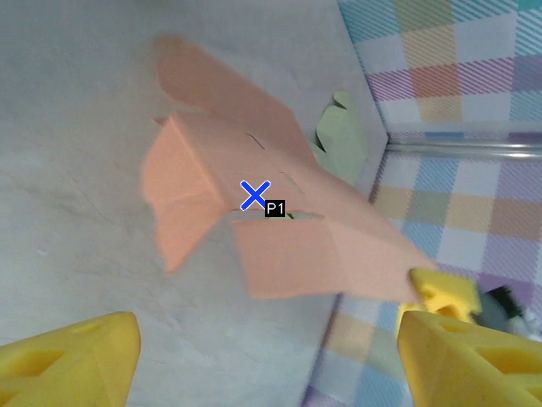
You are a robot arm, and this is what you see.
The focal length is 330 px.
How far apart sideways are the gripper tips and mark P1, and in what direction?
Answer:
0.006 m to the left
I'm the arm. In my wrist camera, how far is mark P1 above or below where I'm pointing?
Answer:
0.009 m up
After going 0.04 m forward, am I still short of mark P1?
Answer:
yes
